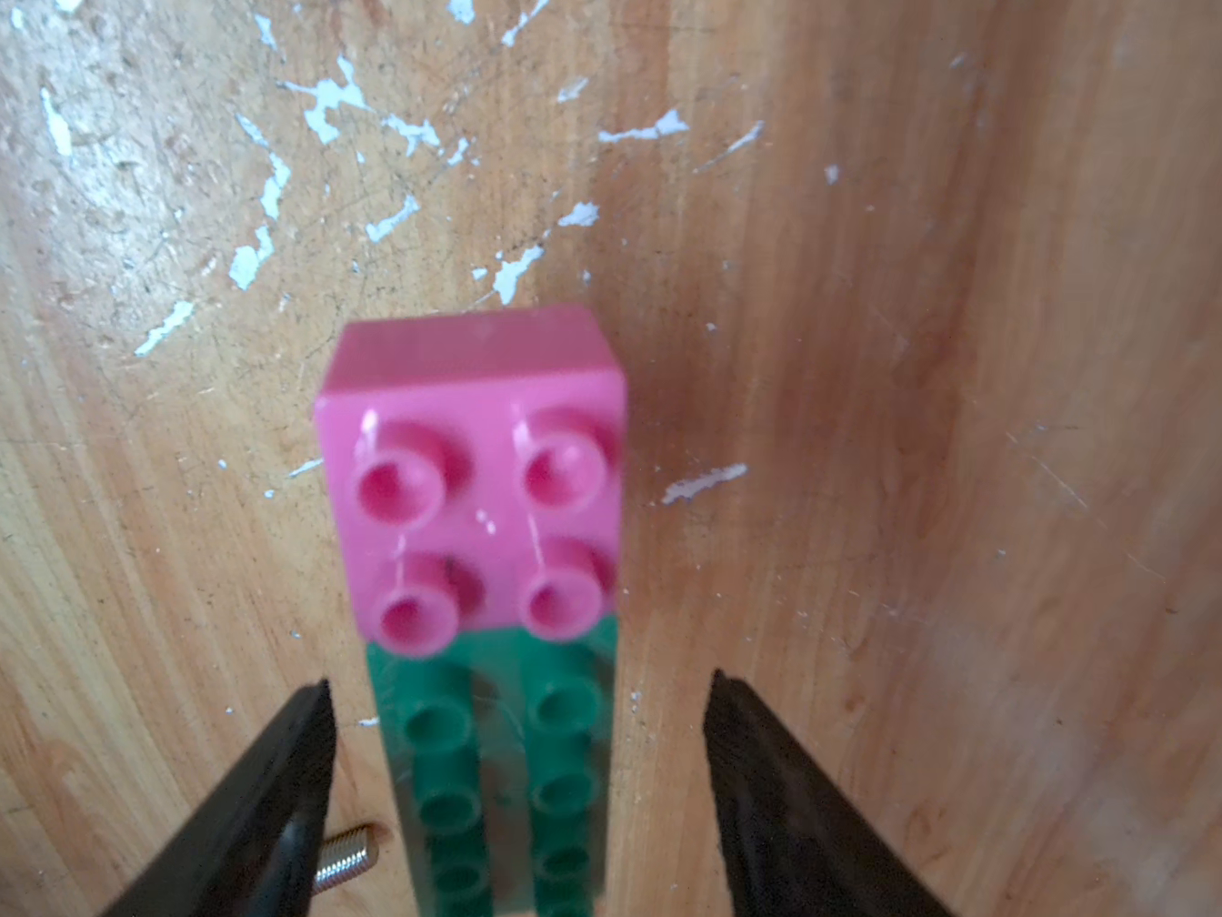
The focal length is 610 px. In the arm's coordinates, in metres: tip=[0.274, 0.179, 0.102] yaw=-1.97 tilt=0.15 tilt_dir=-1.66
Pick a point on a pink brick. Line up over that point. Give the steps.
Pink brick: pixel (478, 487)
Where the gripper would land: (526, 717)
Error right in the picture ≈ -0.008 m
Error up in the picture ≈ 0.048 m
Picture right, in the arm's axes = (cos(yaw), sin(yaw)) = (cos(-1.97), sin(-1.97)) = (-0.389, -0.921)
Picture up, in the arm's axes = (-sin(yaw), cos(yaw)) = (0.921, -0.389)
Move = error right * picture right + error up * picture up = -0.008 * (-0.389, -0.921) + 0.048 * (0.921, -0.389) = (0.047, -0.011) m
Goal = tip + move = (0.274, 0.179) + (0.047, -0.011) = (0.321, 0.168) m
Distance to move = sqrt(0.047^2 + (-0.011)^2) = 0.048 m
Lined up to begin with (within 0.02 m)? 0.048 >= 0.02, so no
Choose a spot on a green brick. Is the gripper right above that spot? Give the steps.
Green brick: pixel (500, 783)
Where the gripper would land: (526, 717)
Error right in the picture ≈ -0.006 m
Error up in the picture ≈ 0.004 m
Picture right, in the arm's axes = (cos(yaw), sin(yaw)) = (cos(-1.97), sin(-1.97)) = (-0.389, -0.921)
Picture up, in the arm's axes = (-sin(yaw), cos(yaw)) = (0.921, -0.389)
Move = error right * picture right + error up * picture up = -0.006 * (-0.389, -0.921) + 0.004 * (0.921, -0.389) = (0.006, 0.004) m
Goal = tip + move = (0.274, 0.179) + (0.006, 0.004) = (0.280, 0.183) m
Distance to move = sqrt(0.006^2 + 0.004^2) = 0.007 m
Lined up (within 0.02 m)? 0.007 < 0.02, so yes
